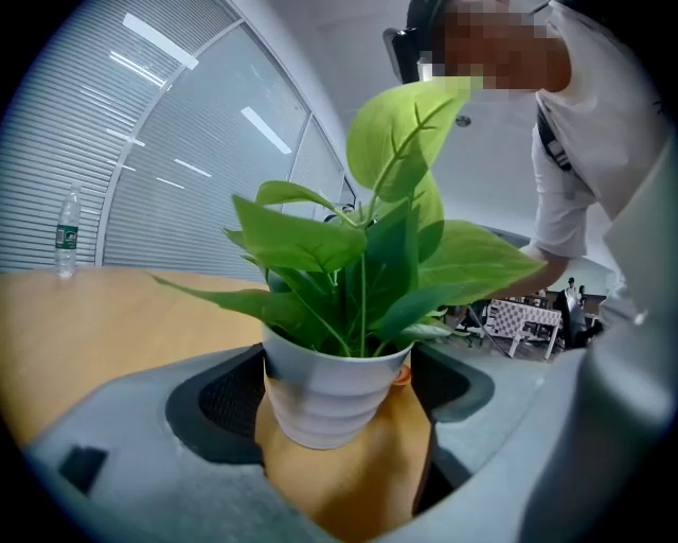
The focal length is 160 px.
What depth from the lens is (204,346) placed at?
160mm

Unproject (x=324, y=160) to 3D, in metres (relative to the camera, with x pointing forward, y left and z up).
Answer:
(1.741, 0.189, 1.313)

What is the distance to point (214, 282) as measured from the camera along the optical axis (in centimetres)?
47.8

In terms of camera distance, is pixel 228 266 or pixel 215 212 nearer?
pixel 215 212

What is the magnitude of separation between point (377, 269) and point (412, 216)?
1.55 inches

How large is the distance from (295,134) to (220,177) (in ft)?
2.843

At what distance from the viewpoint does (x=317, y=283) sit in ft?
0.339

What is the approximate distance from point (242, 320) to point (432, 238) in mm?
320

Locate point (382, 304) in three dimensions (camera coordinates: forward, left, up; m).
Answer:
(0.101, -0.028, -0.024)

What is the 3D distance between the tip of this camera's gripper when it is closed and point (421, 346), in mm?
49

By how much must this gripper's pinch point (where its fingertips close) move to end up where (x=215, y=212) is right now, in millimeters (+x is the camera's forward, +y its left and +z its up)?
(631, 708, 364)

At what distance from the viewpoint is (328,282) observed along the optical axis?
0.339 feet

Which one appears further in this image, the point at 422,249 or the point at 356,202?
the point at 356,202

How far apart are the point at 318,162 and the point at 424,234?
76.97 inches

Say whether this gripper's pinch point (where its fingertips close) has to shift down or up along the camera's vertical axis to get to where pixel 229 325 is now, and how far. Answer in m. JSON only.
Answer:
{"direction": "down", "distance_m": 0.046}

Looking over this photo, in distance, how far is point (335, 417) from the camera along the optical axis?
3.34 inches

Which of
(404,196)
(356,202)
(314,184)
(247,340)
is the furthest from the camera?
(356,202)

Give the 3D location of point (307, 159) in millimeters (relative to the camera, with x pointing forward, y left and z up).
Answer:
(1429, 329, 1100)

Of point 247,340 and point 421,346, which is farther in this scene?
point 247,340

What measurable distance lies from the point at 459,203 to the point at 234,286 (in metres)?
3.438

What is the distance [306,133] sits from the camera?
130.4cm

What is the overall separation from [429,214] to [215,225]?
3.387ft

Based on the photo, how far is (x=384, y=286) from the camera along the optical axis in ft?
0.326

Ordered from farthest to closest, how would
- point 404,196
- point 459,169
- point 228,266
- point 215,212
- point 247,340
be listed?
point 459,169 > point 228,266 > point 215,212 > point 247,340 > point 404,196

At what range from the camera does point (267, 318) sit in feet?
0.310

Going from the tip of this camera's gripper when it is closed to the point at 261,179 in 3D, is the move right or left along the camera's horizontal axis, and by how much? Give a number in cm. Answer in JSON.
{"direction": "left", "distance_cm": 56.8}

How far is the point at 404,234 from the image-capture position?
0.305ft
